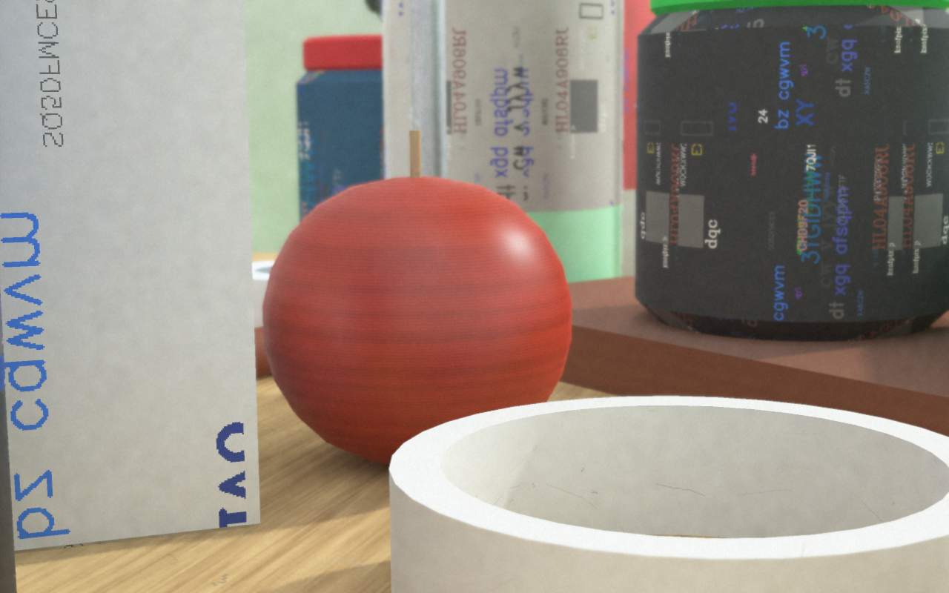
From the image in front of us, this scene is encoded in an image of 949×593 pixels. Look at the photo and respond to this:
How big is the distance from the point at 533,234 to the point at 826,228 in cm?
9.1

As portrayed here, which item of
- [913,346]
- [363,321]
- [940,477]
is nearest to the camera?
[940,477]

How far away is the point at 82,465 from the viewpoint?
24.5cm

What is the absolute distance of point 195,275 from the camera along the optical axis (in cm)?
24.7

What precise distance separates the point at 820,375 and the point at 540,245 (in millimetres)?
74

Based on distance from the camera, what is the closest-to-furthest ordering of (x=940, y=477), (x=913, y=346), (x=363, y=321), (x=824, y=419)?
(x=940, y=477)
(x=824, y=419)
(x=363, y=321)
(x=913, y=346)

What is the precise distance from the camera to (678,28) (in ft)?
1.161

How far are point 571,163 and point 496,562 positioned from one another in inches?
12.28

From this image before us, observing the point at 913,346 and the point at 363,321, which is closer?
the point at 363,321

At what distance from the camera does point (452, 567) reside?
0.183 m

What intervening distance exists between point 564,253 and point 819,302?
0.148 meters

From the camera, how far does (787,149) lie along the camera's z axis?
340mm

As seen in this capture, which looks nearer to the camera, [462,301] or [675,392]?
[462,301]

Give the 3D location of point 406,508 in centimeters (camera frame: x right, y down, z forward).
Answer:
(-1.0, 3.0, 19.4)

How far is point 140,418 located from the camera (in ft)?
0.811

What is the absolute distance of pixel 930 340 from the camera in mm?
352

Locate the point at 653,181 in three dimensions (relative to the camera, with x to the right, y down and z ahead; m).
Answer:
(0.048, -0.030, 0.368)

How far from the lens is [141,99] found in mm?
240

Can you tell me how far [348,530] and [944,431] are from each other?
0.126m

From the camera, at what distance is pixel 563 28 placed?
0.469 meters

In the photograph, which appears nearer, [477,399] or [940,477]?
[940,477]

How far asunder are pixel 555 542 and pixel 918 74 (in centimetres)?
21.4

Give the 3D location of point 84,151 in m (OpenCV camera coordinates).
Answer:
(-0.067, -0.025, 0.238)
